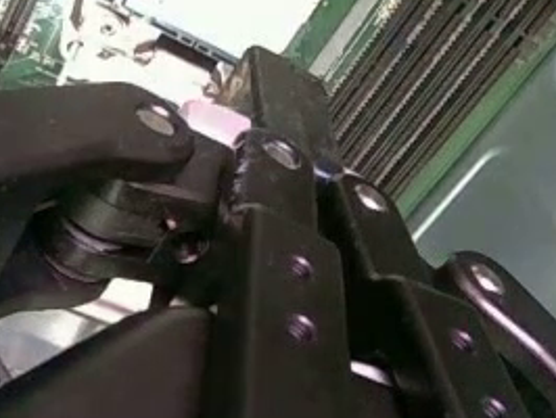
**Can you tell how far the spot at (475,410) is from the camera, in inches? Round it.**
4 in

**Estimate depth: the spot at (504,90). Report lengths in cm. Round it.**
25 cm

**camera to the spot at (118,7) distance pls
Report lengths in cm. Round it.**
22 cm

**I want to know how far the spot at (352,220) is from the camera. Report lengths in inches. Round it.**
5 in

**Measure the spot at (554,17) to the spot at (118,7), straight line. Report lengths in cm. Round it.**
12 cm

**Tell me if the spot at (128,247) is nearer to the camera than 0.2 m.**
Yep

